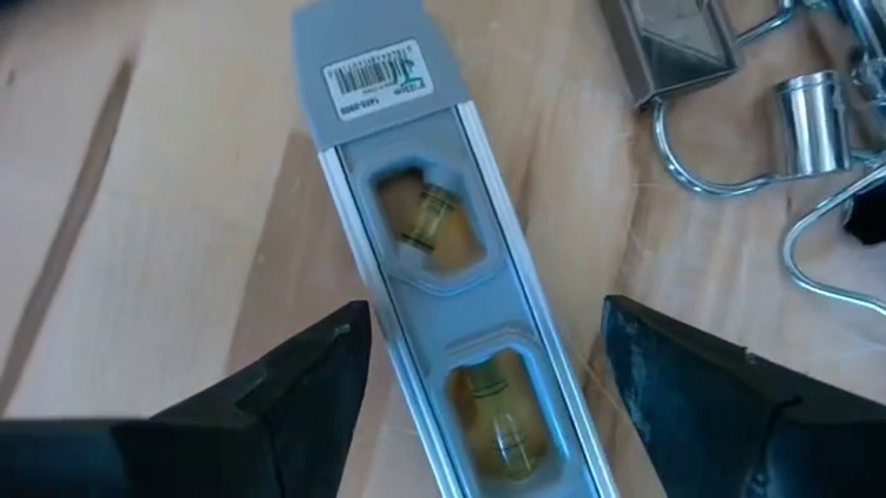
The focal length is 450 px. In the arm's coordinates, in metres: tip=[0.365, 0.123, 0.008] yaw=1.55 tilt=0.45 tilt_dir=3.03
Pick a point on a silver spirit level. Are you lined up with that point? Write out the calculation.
Silver spirit level: pixel (512, 447)
Spot straight below the gripper: (484, 325)
Offset right in the picture ≈ 0.006 m
Offset up in the picture ≈ -0.026 m
Picture right, in the arm's axes = (cos(yaw), sin(yaw)) = (cos(1.55), sin(1.55)) = (0.021, 1.000)
Picture up, in the arm's axes = (-sin(yaw), cos(yaw)) = (-1.000, 0.021)
Move = offset right * picture right + offset up * picture up = 0.006 * (0.021, 1.000) + (-0.026) * (-1.000, 0.021) = (0.026, 0.005) m
Goal = tip + move = (0.365, 0.123) + (0.026, 0.005) = (0.391, 0.128) m
Distance to move = sqrt(0.026^2 + 0.005^2) = 0.026 m
Lined up (within 0.02 m)? 0.026 >= 0.02, so no
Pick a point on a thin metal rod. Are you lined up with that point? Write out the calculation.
Thin metal rod: pixel (832, 202)
Spot straight below the gripper: (484, 325)
Offset right in the picture ≈ 0.097 m
Offset up in the picture ≈ 0.033 m
Picture right, in the arm's axes = (cos(yaw), sin(yaw)) = (cos(1.55), sin(1.55)) = (0.021, 1.000)
Picture up, in the arm's axes = (-sin(yaw), cos(yaw)) = (-1.000, 0.021)
Move = offset right * picture right + offset up * picture up = 0.097 * (0.021, 1.000) + 0.033 * (-1.000, 0.021) = (-0.031, 0.098) m
Goal = tip + move = (0.365, 0.123) + (-0.031, 0.098) = (0.334, 0.221) m
Distance to move = sqrt((-0.031)^2 + 0.098^2) = 0.103 m
Lined up (within 0.02 m)? 0.103 >= 0.02, so no
